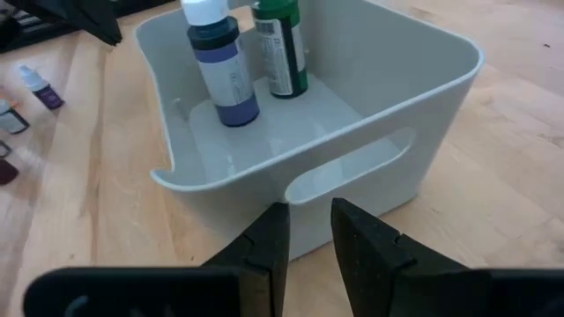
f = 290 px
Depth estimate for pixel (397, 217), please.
0.161 metres
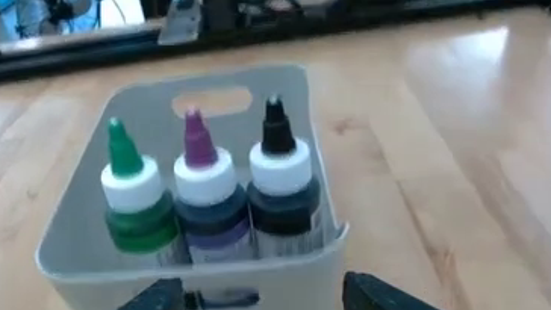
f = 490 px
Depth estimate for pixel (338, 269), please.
0.207 metres
